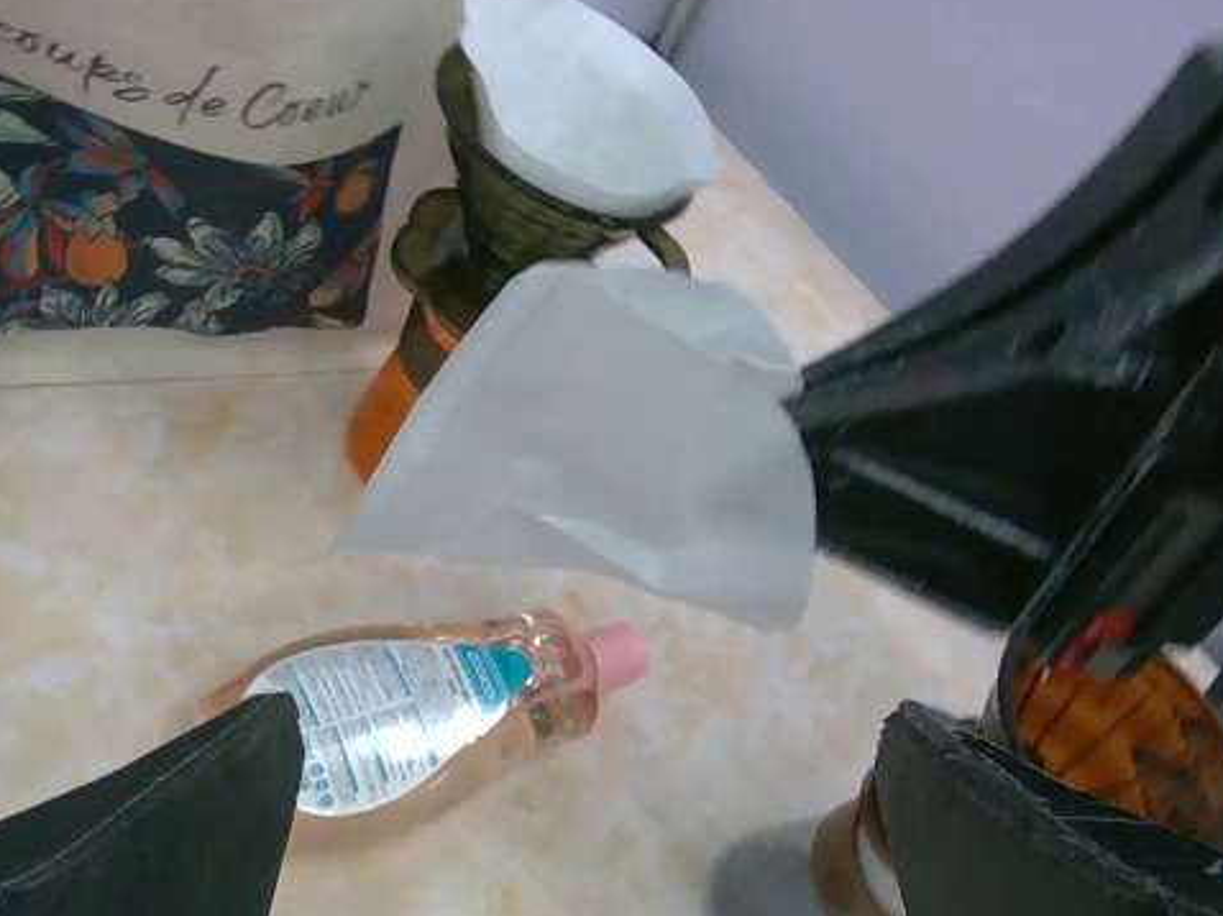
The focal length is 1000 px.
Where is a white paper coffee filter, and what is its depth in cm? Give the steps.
Location: (605, 431)
Endpoints: (422, 397), (807, 466)
Size in pixels = √((807 - 422)² + (466 - 397)²) = 391 px
Real size ≈ 7.8 cm
Depth = focal length × real size / size in pixels = 1000 × 7.8 / 391 = 19.9 cm
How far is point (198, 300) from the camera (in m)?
0.470
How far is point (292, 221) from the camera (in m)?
0.419
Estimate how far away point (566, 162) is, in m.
0.331
